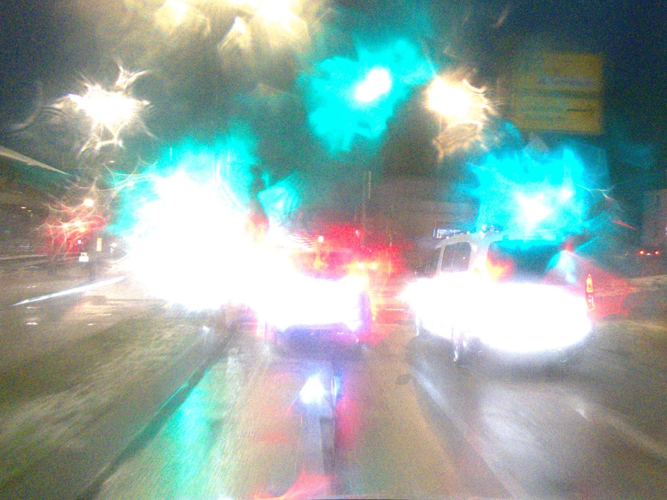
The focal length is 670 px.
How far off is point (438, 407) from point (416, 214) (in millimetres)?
51098

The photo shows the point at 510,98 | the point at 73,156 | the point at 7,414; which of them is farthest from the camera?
the point at 73,156

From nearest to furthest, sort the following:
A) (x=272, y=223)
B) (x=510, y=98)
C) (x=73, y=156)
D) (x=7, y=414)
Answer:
(x=7, y=414) → (x=510, y=98) → (x=73, y=156) → (x=272, y=223)

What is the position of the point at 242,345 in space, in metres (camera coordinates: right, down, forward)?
(-1.36, 1.37, 10.18)

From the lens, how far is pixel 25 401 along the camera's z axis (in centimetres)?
622

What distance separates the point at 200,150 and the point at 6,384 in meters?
9.85

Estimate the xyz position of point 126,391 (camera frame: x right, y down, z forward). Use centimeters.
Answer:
(-204, 133, 673)

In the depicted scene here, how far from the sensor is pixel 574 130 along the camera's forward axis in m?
16.6

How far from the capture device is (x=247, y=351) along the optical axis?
10.1 metres

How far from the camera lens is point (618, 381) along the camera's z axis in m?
8.25

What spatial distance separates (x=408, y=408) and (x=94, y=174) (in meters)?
28.1

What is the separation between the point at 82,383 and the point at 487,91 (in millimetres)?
12806

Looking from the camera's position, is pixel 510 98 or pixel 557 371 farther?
pixel 510 98

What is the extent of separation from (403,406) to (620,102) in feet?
41.0

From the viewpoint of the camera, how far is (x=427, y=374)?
8524mm

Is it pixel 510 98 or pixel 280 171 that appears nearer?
pixel 510 98

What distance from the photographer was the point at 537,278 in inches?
327

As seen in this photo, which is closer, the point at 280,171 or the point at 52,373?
the point at 52,373

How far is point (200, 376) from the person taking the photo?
8218mm

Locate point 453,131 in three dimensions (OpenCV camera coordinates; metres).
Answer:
(3.07, -2.90, 17.13)

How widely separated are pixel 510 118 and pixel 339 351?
9.12 m

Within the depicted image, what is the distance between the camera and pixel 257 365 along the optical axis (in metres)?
10.0

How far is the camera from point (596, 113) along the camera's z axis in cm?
1658
